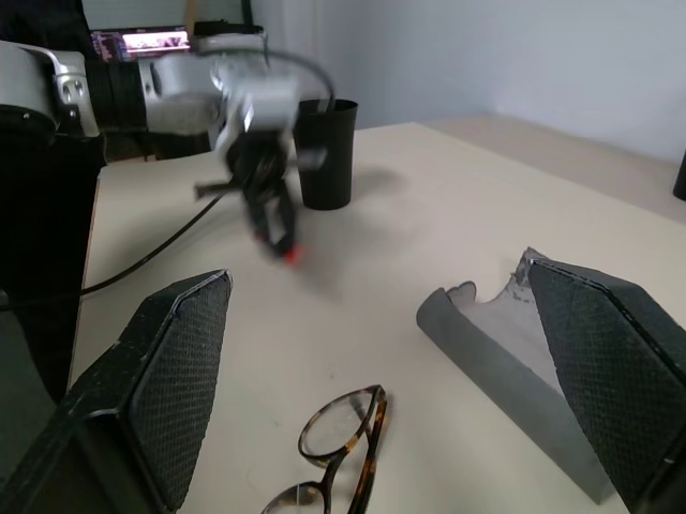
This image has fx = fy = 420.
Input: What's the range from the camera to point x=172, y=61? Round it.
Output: I'd say 0.35 m.
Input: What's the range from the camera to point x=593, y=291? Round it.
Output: I'd say 0.08 m.
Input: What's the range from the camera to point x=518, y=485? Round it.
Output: I'd say 0.21 m.
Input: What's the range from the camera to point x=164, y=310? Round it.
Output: I'd say 0.07 m.
